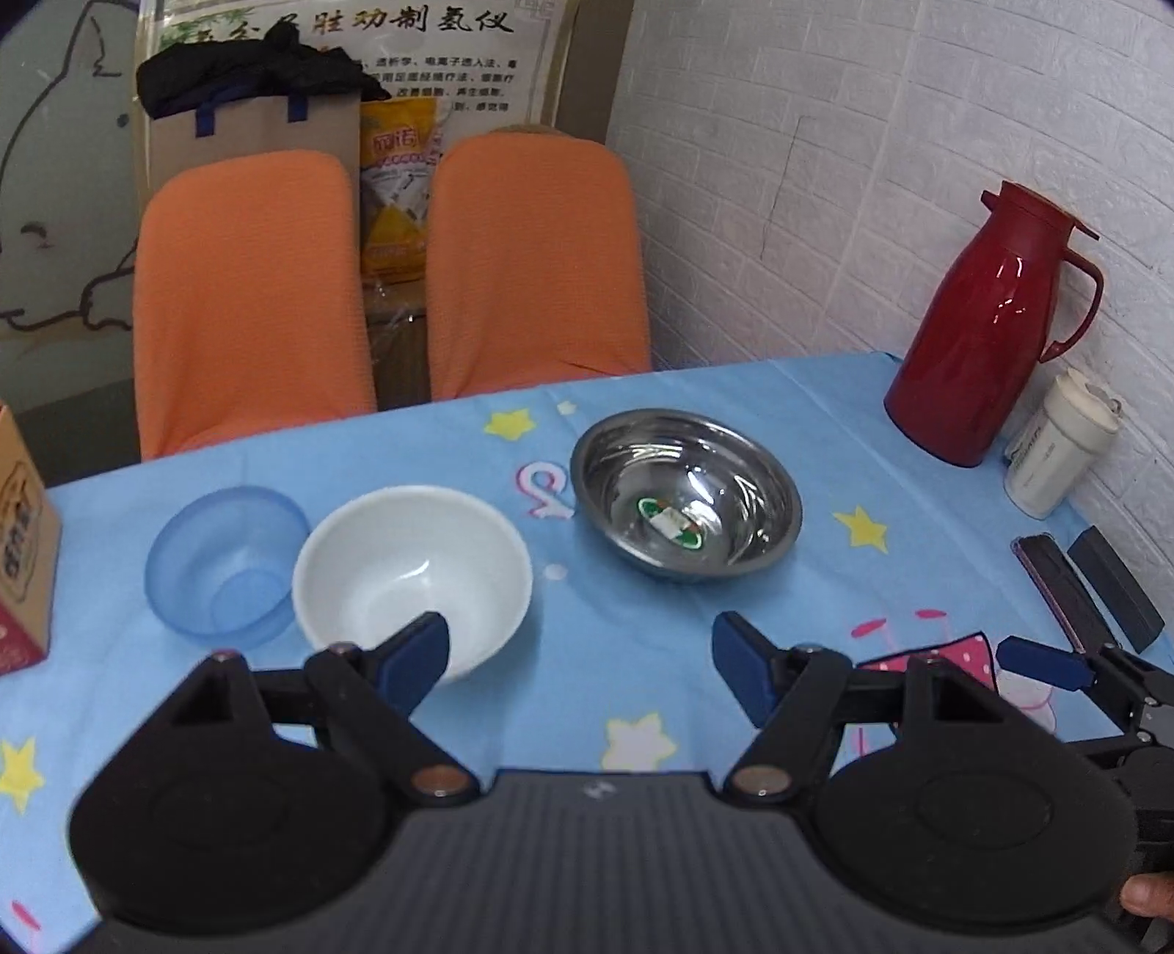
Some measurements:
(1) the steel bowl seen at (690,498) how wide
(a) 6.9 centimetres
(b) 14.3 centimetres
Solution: b
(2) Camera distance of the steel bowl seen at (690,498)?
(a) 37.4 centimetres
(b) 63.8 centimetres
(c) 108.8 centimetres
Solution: a
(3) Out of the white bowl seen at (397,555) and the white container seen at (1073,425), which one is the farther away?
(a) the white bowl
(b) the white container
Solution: b
